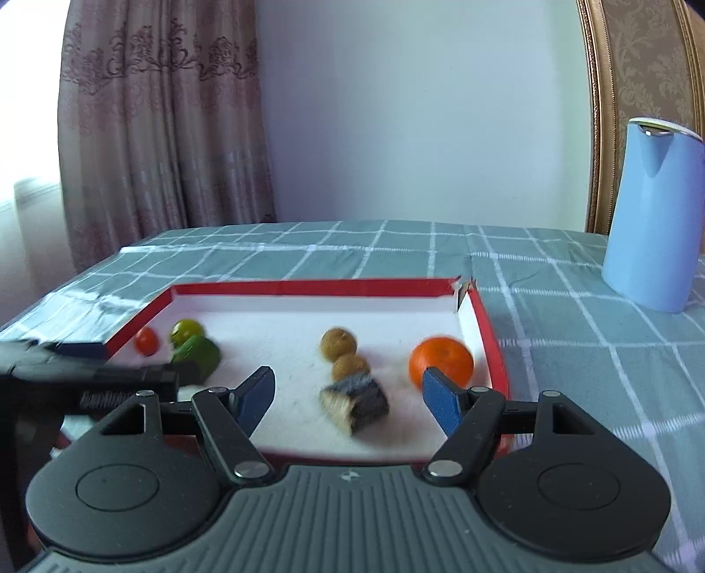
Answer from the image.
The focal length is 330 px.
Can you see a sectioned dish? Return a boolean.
False
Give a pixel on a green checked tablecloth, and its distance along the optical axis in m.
(573, 331), 0.268 metres
